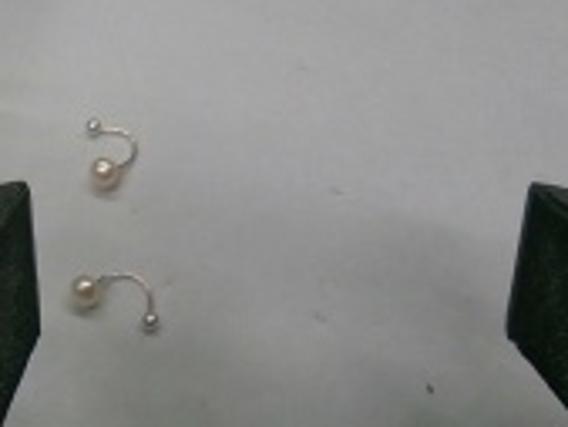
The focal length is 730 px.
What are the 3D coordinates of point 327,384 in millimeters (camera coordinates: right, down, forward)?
(7, 28, 122)

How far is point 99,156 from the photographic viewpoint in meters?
0.142

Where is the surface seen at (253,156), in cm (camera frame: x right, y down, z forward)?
(-0.6, -1.1, 14.5)

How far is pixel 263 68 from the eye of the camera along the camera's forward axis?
0.515ft

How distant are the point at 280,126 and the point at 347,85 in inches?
0.71

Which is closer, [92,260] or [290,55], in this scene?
[92,260]

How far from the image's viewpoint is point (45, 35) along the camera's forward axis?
0.160 metres

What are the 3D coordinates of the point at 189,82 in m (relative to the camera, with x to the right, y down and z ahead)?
(-0.020, -0.028, 0.154)

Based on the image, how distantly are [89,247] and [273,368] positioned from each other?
0.133ft

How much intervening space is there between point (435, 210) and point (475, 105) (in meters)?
0.028

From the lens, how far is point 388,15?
0.167 metres

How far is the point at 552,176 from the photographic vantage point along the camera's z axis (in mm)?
146

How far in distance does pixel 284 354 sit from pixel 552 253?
5.0cm

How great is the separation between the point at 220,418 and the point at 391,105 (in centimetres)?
7.3

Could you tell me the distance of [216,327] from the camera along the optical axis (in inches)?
4.95

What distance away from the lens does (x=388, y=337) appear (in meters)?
0.127

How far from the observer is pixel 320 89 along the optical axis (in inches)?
6.11

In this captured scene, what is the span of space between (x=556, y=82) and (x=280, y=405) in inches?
3.58

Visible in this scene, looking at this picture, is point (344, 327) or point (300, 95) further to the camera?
point (300, 95)

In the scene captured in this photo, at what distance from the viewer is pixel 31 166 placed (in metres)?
0.141
